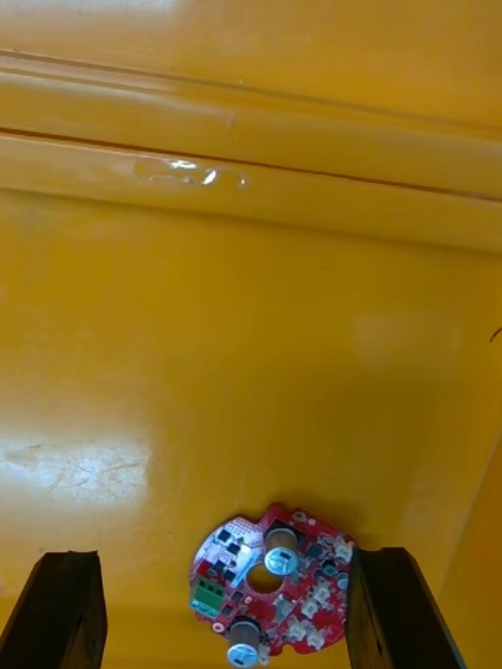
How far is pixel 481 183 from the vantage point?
15.9cm

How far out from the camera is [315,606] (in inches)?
11.40

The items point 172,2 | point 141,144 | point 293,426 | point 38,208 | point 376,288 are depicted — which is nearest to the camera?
point 141,144

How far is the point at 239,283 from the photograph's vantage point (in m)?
0.23

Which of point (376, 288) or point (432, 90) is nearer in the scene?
point (432, 90)

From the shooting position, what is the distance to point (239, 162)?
0.500 feet

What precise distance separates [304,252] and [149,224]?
6.5 centimetres

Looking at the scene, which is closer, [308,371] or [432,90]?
[432,90]

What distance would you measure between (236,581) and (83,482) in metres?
0.10

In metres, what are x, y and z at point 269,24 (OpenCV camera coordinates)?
(0.007, -0.113, 0.195)

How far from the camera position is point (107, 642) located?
0.31 m

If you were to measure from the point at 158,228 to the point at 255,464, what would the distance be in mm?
124

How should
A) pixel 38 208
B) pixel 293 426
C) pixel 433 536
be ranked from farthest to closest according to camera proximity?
pixel 433 536 → pixel 293 426 → pixel 38 208

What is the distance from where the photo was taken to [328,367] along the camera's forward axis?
0.828ft

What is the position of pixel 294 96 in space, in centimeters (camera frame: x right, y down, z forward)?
(1.6, -9.0, 20.5)

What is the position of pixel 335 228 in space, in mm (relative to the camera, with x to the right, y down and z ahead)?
(25, -31, 163)

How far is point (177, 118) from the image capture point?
0.480 ft

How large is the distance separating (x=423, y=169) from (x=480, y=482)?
18.9cm

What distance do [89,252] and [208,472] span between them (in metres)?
0.12

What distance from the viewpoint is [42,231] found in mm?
218

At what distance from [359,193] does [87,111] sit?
0.257 feet

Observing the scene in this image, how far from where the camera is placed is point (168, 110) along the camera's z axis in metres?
0.14

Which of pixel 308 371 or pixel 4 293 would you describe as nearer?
pixel 4 293
